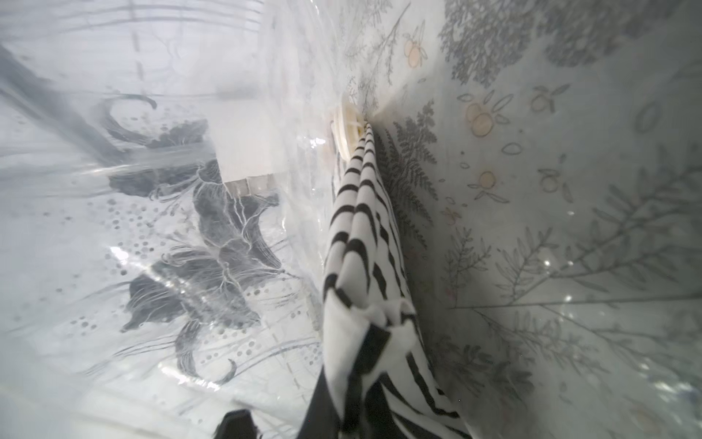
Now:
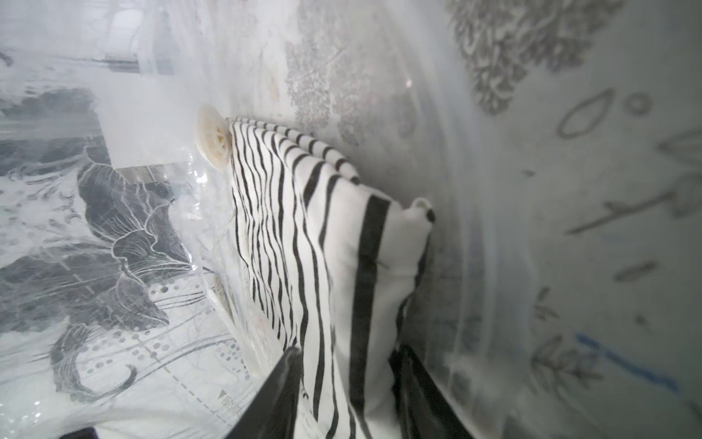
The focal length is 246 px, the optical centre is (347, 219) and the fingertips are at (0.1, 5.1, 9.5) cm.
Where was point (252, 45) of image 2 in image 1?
[383, 19]
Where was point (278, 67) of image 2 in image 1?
[427, 24]
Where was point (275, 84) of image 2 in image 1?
[418, 47]
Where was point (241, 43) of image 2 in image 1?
[365, 24]
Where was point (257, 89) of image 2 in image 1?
[384, 66]
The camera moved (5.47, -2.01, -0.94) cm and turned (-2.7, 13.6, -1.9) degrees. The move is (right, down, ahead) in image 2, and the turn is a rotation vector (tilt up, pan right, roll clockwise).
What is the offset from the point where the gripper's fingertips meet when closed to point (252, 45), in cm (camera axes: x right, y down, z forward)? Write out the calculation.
Same point in image 1: (383, 19)
Lens distortion: small
With the camera's turn undone = (383, 19) rotated by (2.7, -13.6, 1.9) degrees = (332, 1)
Shift in x = 332 - 252 = 80 px
Pixels from centre = 332 - 347 = -15 px
Depth = (focal length * move right - pixels from centre * move ahead) / shift = (246 * 5.47 - (-15) * (-0.94)) / 80 = (1345.62 - 14.1) / 80 = 1331.52 / 80 = 16.6 cm
Right of the camera ~ -6.4 cm
Down from the camera ~ -11.0 cm
From the fingertips = (right, down, depth) - fingertips = (-6.4, -11.0, 16.6) - (0.1, 5.1, 9.5) = (-6.5, -16.1, 7.1) cm
Between the fingers? no
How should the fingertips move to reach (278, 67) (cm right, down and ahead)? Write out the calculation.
Same point in image 1: (427, 24)
Lens distortion: small
With the camera's turn undone = (427, 24) rotated by (2.7, -13.6, 1.9) degrees = (374, 17)
Shift in x = 374 - 278 = 96 px
Pixels from centre = 374 - 347 = 27 px
Depth = (focal length * move right - pixels from centre * move ahead) / shift = (246 * 5.47 - 27 * (-0.94)) / 96 = (1345.62 - (-25.38)) / 96 = 1371 / 96 = 14.3 cm
Right of the camera ~ -4.1 cm
Down from the camera ~ -8.2 cm
From the fingertips = (right, down, depth) - fingertips = (-4.1, -8.2, 14.3) - (0.1, 5.1, 9.5) = (-4.2, -13.3, 4.8) cm
Between the fingers? no
